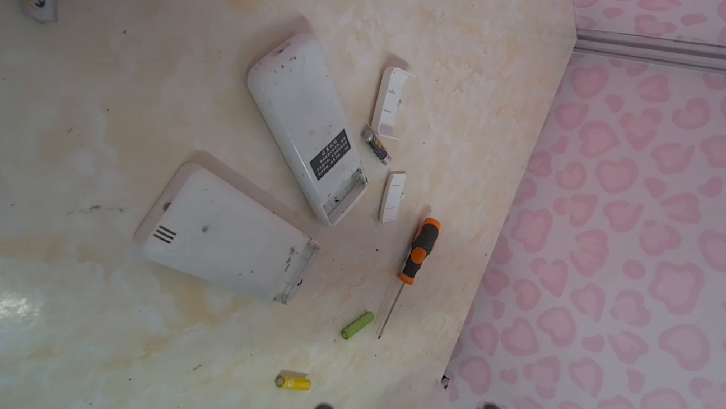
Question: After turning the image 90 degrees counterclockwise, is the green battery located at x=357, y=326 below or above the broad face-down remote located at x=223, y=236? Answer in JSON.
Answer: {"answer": "above"}

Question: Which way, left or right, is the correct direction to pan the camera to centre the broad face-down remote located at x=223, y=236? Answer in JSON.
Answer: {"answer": "left"}

